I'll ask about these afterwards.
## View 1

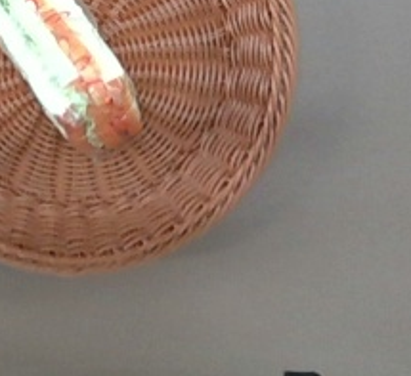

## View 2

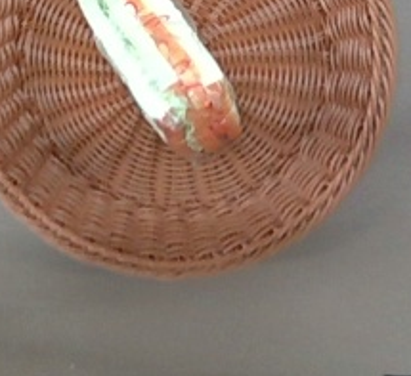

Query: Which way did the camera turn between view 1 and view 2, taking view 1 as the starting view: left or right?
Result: left
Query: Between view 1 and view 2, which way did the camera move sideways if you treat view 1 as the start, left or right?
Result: left
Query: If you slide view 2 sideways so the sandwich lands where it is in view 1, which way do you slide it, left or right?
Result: left
